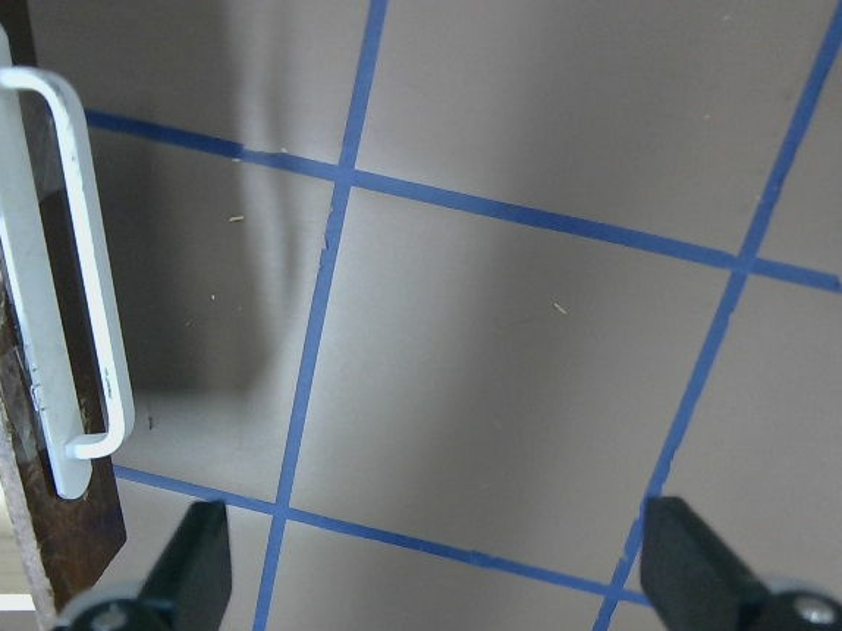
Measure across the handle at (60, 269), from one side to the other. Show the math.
Physical size ≈ 16.2 cm
Edges: (21, 67), (96, 456)
Size in pixels = √((96 − 21)² + (456 − 67)²) = 396 px
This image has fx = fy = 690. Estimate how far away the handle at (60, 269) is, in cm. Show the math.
Distance = focal length × physical size ÷ size in pixels = 690 × 16.2 ÷ 396 = 28.2 cm
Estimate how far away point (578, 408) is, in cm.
43.3
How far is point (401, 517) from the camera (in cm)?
47.2
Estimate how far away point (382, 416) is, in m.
0.45
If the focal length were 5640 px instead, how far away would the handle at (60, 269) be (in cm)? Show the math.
Distance = focal length × physical size ÷ size in pixels = 5640 × 16.2 ÷ 396 = 230.7 cm
